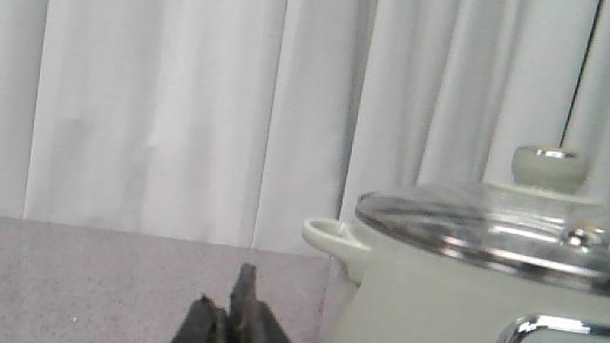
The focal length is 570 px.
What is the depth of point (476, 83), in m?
0.772
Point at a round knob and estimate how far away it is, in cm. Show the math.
Pixel: (558, 170)
Edges: (545, 188), (554, 148)
Apparent span = √((554 - 545)² + (188 - 148)²) = 41 px
True span ≈ 2.6 cm
Depth = focal length · true span / apparent span = 570 · 2.6 / 41 = 36.1 cm
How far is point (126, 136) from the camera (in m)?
0.772
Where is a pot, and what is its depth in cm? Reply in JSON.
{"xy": [467, 341], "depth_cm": 30.7}
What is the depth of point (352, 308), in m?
0.375
